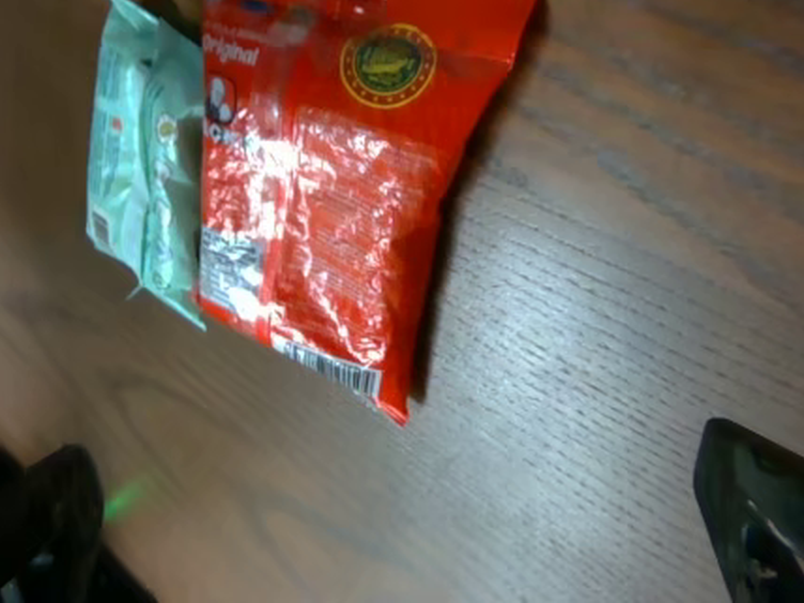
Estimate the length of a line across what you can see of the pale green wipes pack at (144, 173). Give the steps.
Actual size ≈ 12.0 cm
Opposite edges: (144, 285), (146, 11)
Size in pixels = √((146 - 144)² + (285 - 11)²) = 274 px
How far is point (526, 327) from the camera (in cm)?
21.2
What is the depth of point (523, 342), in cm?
21.4
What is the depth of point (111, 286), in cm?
34.2
